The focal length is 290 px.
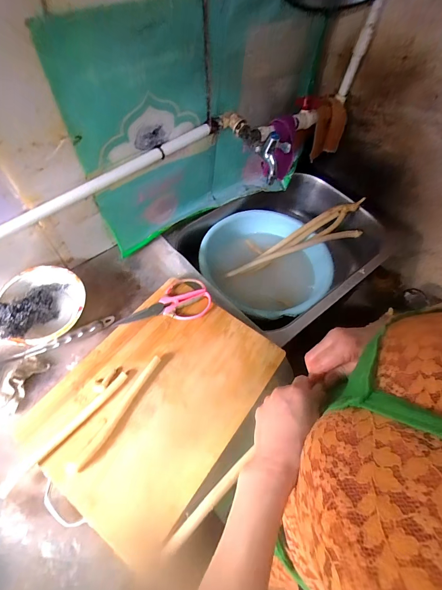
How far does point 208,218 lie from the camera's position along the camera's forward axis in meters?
0.767

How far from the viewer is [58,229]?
1.842 feet

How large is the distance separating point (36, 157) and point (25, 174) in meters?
0.031

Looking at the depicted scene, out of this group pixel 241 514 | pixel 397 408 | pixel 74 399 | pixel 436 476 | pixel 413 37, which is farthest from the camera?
pixel 413 37

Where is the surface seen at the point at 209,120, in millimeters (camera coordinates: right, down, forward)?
(-23, -341, 574)

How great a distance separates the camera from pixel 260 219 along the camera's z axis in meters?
0.842

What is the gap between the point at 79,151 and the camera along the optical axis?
18.69 inches

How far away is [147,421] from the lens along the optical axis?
471mm

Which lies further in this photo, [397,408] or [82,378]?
[82,378]

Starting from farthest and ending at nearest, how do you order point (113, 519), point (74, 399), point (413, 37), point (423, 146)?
1. point (423, 146)
2. point (413, 37)
3. point (74, 399)
4. point (113, 519)

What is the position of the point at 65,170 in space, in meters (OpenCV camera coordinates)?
(-0.254, -0.203, 0.480)

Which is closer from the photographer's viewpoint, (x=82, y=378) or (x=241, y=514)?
(x=241, y=514)

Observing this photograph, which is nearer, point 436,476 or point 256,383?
point 436,476

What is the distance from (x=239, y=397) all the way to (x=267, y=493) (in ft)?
0.813

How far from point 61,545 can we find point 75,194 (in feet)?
1.729

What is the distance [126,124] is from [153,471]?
0.553 m

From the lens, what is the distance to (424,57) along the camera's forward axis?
1.957ft

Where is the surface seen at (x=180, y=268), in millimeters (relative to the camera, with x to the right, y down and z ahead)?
(-90, -60, 659)

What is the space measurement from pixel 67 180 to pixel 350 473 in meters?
0.547

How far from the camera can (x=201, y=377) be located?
0.511 metres

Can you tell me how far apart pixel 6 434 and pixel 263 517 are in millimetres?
440

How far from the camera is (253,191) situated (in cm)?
81.2

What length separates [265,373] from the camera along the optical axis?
20.07 inches
